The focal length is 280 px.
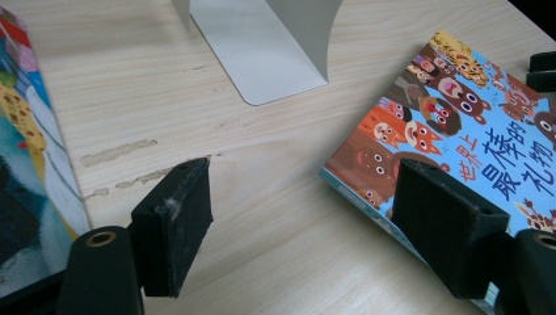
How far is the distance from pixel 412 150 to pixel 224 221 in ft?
0.466

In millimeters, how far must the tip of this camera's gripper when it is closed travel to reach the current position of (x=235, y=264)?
86

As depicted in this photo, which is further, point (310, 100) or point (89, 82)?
point (310, 100)

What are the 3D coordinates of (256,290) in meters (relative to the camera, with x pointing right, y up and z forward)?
(-0.012, -0.077, 0.163)

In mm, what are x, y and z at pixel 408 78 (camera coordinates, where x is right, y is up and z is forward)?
(118, 71, 254)

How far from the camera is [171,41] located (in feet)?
0.788

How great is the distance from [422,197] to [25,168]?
19.1 cm

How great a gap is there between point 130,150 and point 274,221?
0.344ft

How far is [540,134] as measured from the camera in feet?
0.866

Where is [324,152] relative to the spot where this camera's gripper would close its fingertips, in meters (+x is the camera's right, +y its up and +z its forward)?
(0.027, 0.010, 0.113)

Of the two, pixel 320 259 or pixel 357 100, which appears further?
pixel 357 100

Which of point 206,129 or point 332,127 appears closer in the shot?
point 206,129

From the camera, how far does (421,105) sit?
0.782ft

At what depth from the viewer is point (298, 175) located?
20.9 cm

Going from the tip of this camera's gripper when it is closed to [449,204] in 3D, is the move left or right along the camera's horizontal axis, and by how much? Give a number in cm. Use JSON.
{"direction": "right", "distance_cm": 3.5}

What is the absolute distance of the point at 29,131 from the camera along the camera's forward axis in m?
0.162

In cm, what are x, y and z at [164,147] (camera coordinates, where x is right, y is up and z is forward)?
(-7.6, 0.6, 19.1)

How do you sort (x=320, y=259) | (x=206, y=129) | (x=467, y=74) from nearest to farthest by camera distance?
1. (x=320, y=259)
2. (x=206, y=129)
3. (x=467, y=74)

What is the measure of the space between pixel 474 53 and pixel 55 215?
40.3cm

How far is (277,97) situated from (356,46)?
13.1 centimetres

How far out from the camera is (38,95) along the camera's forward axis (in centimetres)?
18.1

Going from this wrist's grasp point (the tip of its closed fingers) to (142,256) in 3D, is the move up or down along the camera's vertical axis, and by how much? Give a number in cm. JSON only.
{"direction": "down", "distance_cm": 1.7}

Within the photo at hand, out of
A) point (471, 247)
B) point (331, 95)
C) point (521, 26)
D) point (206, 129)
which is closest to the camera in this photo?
point (471, 247)

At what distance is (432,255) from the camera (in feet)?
0.264

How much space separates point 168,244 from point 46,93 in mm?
185

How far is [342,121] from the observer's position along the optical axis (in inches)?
9.75

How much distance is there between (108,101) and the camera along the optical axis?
197 mm
